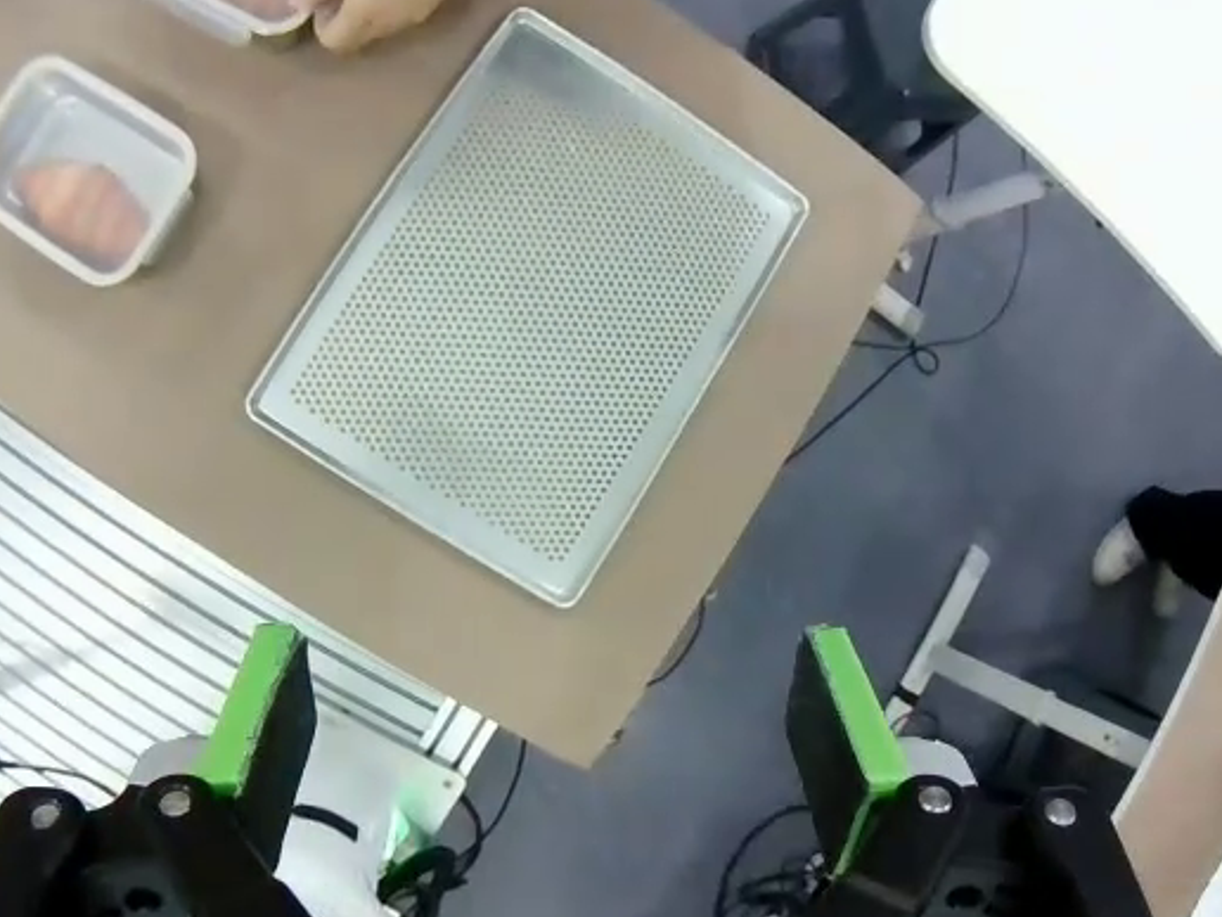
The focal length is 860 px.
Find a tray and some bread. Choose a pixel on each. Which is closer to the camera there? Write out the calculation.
Tray: pixel (503, 354), depth ≈ 67.7 cm
Bread: pixel (81, 204), depth ≈ 58.4 cm
Depths: 58.4 < 67.7
Closer to the camera: bread
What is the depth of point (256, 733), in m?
0.110
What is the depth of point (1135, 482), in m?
1.816
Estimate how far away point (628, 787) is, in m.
1.639
